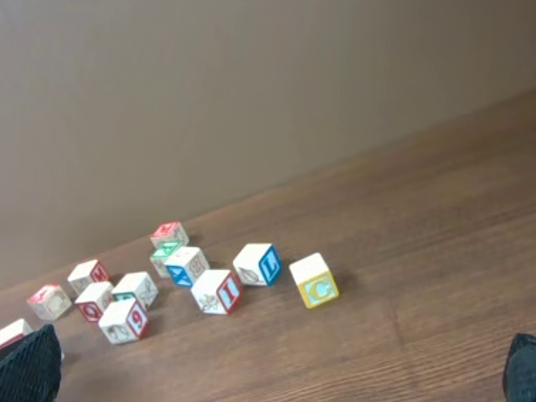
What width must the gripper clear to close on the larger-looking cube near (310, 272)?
30 millimetres
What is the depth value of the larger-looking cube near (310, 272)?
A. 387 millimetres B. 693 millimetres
A.
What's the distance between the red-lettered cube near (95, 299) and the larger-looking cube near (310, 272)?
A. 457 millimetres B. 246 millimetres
B.
